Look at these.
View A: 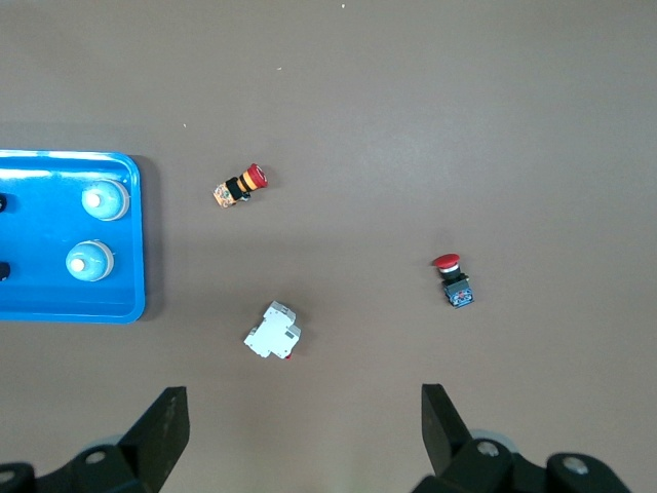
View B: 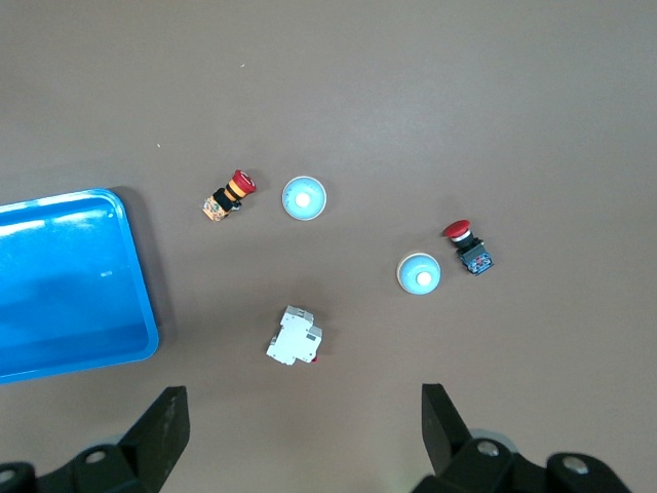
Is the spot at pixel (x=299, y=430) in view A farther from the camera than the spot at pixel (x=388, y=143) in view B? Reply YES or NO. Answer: YES.
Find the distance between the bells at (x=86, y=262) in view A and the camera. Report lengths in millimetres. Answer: Approximately 596 millimetres.
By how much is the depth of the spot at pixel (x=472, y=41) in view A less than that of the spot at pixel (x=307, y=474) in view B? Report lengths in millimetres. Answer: 94 millimetres.
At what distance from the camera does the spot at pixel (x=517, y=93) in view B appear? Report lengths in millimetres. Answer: Approximately 559 millimetres.
